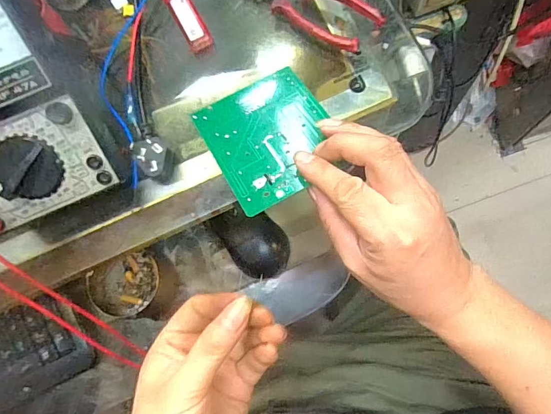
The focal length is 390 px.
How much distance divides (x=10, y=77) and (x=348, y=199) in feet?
0.795

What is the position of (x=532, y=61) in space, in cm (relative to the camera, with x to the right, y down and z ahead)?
(61.0, -34.3, 89.7)

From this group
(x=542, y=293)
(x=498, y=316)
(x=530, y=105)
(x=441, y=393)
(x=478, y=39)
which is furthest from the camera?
(x=542, y=293)

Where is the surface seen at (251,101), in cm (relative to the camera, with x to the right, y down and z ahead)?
(-1.8, -8.5, 33.1)

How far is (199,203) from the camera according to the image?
353 mm

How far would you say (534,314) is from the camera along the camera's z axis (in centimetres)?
28.2

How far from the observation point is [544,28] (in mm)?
644

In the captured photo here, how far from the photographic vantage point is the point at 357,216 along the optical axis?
24.6 cm

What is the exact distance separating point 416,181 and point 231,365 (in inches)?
7.35

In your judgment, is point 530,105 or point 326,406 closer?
point 326,406

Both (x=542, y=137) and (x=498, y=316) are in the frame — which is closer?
(x=498, y=316)

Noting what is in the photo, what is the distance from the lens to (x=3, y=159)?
0.315 metres

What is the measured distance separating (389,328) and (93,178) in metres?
0.383

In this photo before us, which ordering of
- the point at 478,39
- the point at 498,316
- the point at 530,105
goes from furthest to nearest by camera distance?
the point at 530,105, the point at 478,39, the point at 498,316

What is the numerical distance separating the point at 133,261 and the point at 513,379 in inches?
15.52

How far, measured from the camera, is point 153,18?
1.409 ft

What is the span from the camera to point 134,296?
0.460 metres

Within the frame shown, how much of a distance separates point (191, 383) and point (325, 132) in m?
0.191

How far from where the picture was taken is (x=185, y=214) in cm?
35.3

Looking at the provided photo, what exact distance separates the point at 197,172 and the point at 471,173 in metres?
1.066

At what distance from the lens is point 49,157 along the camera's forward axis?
0.317 meters

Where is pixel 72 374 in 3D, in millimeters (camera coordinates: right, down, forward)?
(-222, 185, 451)

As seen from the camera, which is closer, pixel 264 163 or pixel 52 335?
pixel 264 163
